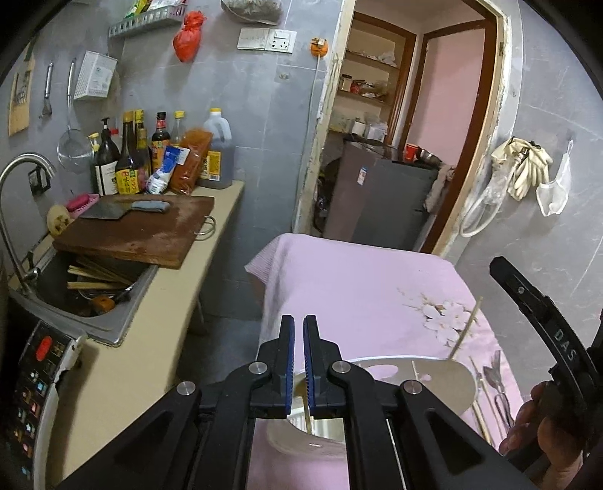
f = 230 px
Now determine: the surface at 341,142 or the surface at 379,189, which is farther from the camera? Reply in plain English.
Ranking the surface at 341,142 and the surface at 379,189 by depth, the farther comes out as the surface at 341,142.
How do the surface at 322,185 and the surface at 309,190 compare, which is closer to the camera? Reply in plain English.
Of the surface at 309,190 and the surface at 322,185, the one nearer the lens is the surface at 309,190.
Quick one: depth of the surface at 241,257? Reply in plain English.
The surface at 241,257 appears at a camera distance of 36.7 inches.
What's the distance from my viewpoint to the surface at 397,142? Reply in plain English.
The z-distance from the camera to the surface at 397,142 is 65.5 inches.
what is distance of the surface at 316,342 to the camera
Reply in plain English.
The surface at 316,342 appears at a camera distance of 3.8 inches.
